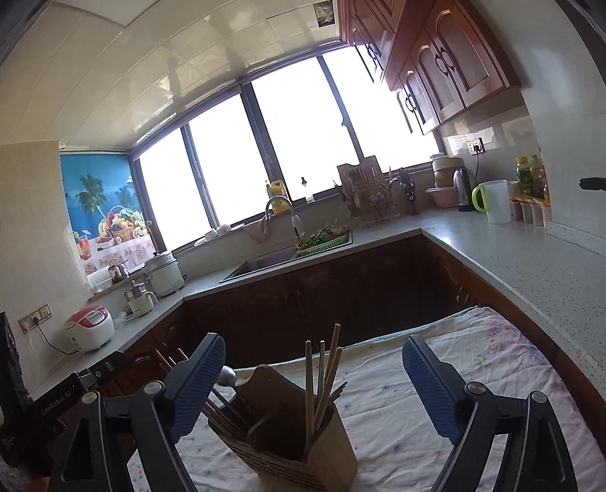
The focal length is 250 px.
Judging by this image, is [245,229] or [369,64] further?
[245,229]

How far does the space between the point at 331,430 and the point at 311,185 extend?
70.85 inches

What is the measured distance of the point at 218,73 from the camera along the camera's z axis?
1587 millimetres

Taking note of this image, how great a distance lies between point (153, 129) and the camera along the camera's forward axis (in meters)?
1.953

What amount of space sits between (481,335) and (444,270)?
22.90 inches

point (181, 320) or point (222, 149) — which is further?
point (222, 149)

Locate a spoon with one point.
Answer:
(226, 374)

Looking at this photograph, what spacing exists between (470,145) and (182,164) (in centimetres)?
228.3

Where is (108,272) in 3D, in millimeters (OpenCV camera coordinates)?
(-1454, 161, 1449)

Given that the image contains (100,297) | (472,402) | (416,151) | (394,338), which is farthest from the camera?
(416,151)

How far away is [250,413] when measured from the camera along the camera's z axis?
266mm

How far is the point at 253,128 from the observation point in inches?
73.73

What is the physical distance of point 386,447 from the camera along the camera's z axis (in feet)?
0.792

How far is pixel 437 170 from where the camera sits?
51.71 inches

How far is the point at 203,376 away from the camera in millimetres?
89

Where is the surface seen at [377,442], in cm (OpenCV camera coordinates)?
(10.3, 26.9, 25.7)

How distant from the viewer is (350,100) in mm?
1700

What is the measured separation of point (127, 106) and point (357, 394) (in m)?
2.216
